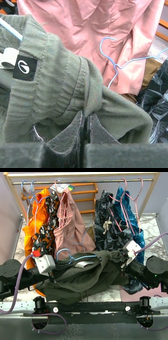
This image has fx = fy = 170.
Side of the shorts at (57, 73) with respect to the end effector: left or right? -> Left
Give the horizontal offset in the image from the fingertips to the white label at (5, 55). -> 0.08 m left
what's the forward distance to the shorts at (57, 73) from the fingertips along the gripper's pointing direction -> Approx. 0.02 m
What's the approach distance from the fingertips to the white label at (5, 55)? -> Approx. 0.05 m
